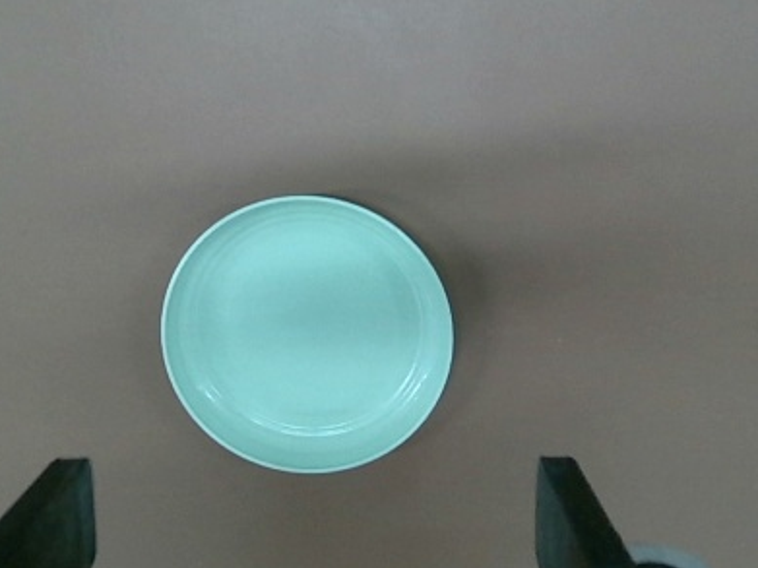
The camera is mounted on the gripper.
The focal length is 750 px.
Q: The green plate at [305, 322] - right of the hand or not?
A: No.
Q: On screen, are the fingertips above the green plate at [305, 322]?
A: No.
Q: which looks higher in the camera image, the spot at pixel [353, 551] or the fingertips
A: The fingertips.
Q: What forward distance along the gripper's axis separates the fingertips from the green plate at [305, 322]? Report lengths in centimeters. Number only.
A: 35.9
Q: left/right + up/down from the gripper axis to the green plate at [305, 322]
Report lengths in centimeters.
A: left: 3.2 / down: 6.2
